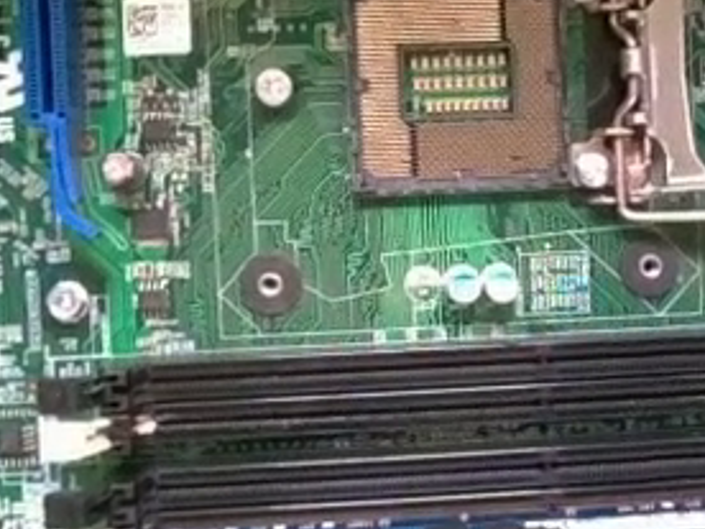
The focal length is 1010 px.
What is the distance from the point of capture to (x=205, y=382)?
19.5 centimetres

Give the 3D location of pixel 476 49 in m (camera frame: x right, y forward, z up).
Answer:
(0.024, 0.196, 0.042)

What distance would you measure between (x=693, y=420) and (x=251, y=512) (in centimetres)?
8.8

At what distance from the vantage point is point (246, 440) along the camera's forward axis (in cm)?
19.6

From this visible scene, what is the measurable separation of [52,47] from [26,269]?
43 millimetres

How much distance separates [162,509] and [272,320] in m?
0.041

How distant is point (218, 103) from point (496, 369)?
0.075 m

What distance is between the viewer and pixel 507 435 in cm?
19.5

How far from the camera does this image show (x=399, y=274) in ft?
0.652

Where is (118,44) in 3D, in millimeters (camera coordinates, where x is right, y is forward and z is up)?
(-45, 200, 43)

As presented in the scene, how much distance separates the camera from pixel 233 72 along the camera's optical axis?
0.199 m

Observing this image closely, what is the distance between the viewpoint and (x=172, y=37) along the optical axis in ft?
0.651

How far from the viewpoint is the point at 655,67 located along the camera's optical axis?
18.9cm

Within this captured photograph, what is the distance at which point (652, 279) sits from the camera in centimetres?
19.7

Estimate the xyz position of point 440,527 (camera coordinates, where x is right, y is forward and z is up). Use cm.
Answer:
(1.7, 18.7, -4.9)

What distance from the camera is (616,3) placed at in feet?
0.628

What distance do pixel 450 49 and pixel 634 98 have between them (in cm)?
3.7

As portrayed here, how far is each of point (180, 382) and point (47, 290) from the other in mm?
32
